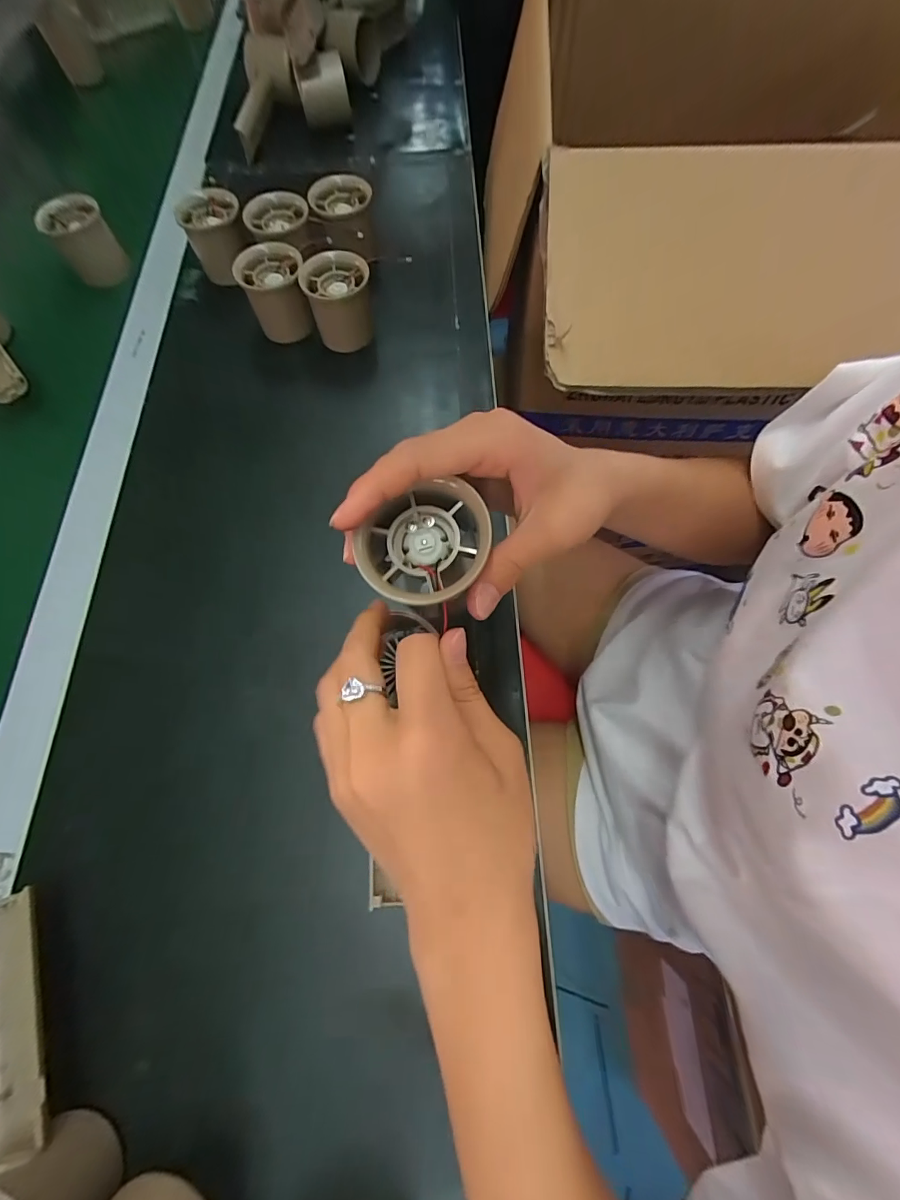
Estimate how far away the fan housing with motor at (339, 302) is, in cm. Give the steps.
Edge pixels: (335, 250), (335, 353)
Physical size ≈ 8.9 cm
Size in pixels = 353 - 250 = 103 px
Focal length ≈ 450 px
Depth = focal length · physical size / size in pixels = 450 · 8.9 / 103 = 38.9 cm
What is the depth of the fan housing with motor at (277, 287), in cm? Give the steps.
Edge pixels: (263, 242), (281, 344)
Physical size ≈ 9.1 cm
Size in pixels = √((281 - 263)² + (344 - 242)²) = 104 px
Depth = focal length · physical size / size in pixels = 450 · 9.1 / 104 = 39.4 cm
